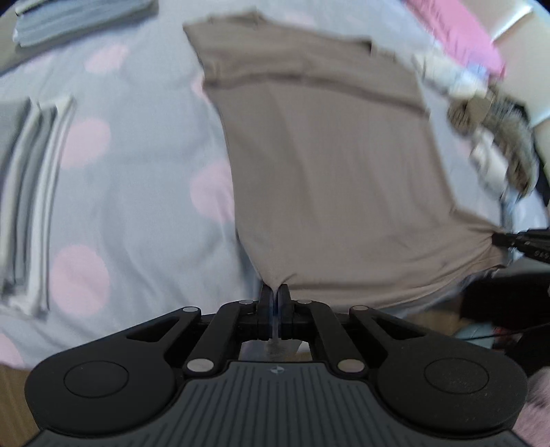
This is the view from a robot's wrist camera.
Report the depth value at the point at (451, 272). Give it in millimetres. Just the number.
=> 303
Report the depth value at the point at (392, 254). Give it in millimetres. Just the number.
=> 289
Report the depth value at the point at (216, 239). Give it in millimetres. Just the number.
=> 238
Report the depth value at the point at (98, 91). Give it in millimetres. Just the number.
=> 228
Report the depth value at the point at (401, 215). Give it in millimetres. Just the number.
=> 309
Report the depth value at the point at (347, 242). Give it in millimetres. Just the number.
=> 278
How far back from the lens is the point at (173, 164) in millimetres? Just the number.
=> 241
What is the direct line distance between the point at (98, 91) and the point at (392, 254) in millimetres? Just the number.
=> 419
